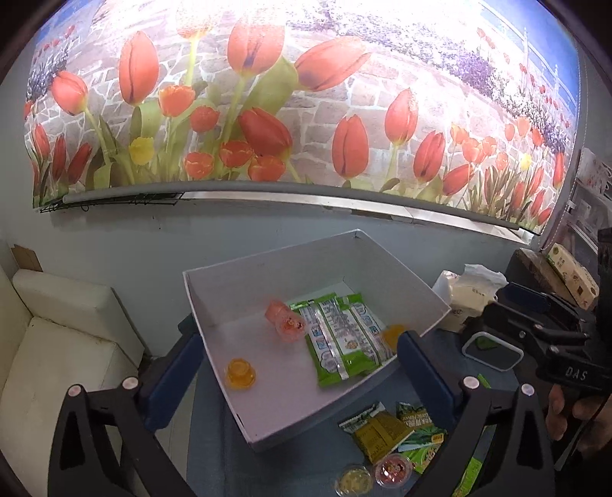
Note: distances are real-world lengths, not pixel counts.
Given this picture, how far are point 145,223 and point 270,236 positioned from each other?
276mm

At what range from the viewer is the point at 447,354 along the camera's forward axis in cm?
34.2

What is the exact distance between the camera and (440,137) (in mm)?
308

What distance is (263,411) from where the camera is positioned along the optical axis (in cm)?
25.3

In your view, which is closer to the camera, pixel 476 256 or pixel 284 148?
pixel 284 148

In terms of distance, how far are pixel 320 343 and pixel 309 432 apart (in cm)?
12.8

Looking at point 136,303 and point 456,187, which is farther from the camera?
point 136,303

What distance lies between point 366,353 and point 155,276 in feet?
1.646

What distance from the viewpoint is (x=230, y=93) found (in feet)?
0.844

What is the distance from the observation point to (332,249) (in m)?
0.378

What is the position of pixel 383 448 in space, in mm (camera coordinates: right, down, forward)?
(98, 223, 207)

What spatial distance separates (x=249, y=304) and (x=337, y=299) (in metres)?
0.149

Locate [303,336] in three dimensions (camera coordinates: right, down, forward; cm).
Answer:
(0.1, 10.9, 34.5)

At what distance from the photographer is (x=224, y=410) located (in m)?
0.243

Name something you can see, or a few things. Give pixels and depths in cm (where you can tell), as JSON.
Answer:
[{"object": "white sofa", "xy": [57, 344]}, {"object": "orange jelly cup", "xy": [240, 373], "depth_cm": 26.3}, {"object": "tissue pack", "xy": [471, 291], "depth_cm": 35.3}, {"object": "white cardboard box", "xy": [237, 283], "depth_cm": 31.3}]

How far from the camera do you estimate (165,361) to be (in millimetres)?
77

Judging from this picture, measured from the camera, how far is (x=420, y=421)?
0.762 feet

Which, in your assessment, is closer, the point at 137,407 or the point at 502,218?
the point at 137,407
